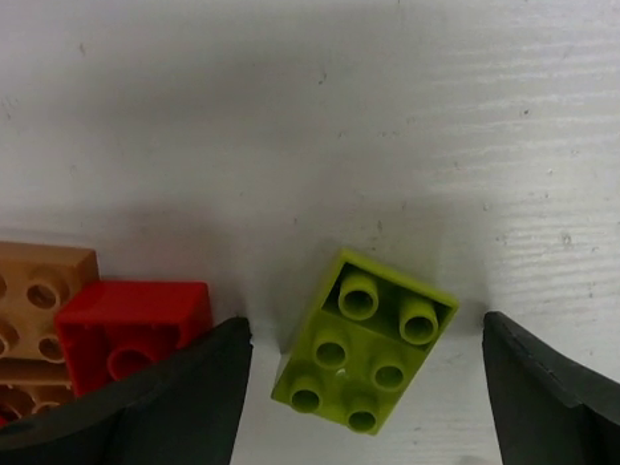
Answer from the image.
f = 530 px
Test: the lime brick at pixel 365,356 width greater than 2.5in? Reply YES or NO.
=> NO
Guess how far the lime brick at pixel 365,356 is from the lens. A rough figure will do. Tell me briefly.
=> It's 5in away.
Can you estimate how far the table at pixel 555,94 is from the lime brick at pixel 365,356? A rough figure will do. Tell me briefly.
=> Looks like 3in.
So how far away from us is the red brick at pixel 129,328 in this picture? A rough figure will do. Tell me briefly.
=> 5in from the camera.
